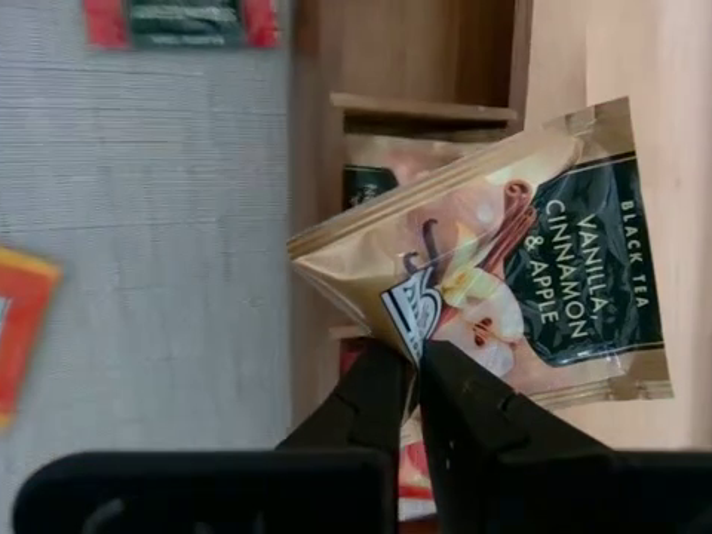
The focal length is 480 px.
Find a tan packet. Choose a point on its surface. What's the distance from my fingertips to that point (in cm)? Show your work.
Where the fingertips would meet: pixel (407, 352), depth ≈ 10.9 cm
Tan packet: pixel (491, 260), depth ≈ 10.6 cm
Forward = object depth − fingertip depth = 10.6 − 10.9 = -0.3 cm
Right of the fingertips ≈ 1.8 cm
Down from the fingertips ≈ -2.1 cm
Distance = √(forward² + right² + down²) = √((-0.3)² + 1.8² + (-2.1)²) = 2.8 cm
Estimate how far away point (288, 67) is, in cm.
19.4
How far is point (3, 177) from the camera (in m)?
0.171
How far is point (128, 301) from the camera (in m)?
0.194
